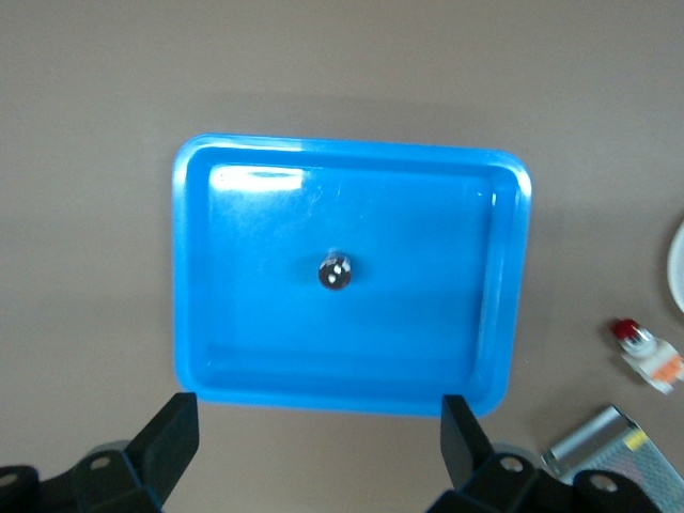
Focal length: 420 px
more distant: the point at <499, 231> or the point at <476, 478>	point at <499, 231>
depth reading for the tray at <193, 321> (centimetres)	42
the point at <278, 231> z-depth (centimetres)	42
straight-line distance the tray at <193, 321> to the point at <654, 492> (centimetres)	50
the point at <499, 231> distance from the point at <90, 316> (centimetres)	43
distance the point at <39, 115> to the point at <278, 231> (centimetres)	26
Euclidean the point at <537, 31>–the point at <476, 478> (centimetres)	42
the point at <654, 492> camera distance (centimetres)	42
